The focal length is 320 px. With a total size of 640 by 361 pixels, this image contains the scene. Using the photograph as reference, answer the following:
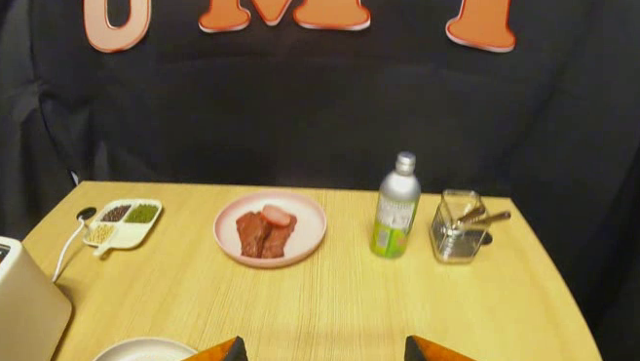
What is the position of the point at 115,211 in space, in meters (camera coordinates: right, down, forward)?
(-0.468, 0.066, 0.621)

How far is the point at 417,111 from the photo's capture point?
2.097ft

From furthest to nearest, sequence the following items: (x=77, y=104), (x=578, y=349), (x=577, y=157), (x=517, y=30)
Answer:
(x=77, y=104) → (x=577, y=157) → (x=517, y=30) → (x=578, y=349)

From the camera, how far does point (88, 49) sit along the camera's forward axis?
0.68 meters

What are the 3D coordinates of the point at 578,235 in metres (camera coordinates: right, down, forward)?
(0.732, 0.155, 0.678)

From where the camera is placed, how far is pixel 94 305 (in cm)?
39.3

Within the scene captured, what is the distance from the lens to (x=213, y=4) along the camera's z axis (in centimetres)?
57.0

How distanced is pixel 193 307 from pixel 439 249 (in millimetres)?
419

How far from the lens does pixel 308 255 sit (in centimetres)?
53.6

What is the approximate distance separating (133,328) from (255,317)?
0.19m

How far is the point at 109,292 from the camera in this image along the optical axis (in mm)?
426

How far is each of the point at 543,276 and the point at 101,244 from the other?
85.2 cm

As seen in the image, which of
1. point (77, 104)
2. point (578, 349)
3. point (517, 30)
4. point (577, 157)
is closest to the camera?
point (578, 349)

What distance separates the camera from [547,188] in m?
0.65

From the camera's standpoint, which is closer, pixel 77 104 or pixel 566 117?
pixel 566 117

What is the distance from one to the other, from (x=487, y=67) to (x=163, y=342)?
77.5cm

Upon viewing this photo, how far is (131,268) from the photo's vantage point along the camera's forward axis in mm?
483

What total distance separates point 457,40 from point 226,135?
58.3 centimetres

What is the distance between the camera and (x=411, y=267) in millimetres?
508

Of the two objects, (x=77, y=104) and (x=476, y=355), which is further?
(x=77, y=104)

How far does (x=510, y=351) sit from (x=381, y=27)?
2.219ft

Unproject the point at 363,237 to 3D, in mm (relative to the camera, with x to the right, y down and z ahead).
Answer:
(82, 121, 583)
